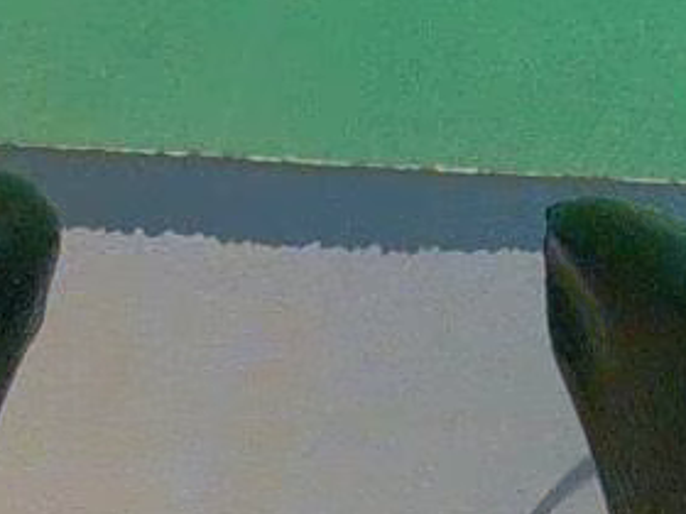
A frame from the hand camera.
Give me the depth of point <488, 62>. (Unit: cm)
Close to 17.8 cm.
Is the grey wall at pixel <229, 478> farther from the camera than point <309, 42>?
yes
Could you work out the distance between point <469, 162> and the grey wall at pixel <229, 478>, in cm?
Looks like 13.4 cm.
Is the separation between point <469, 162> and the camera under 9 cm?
no
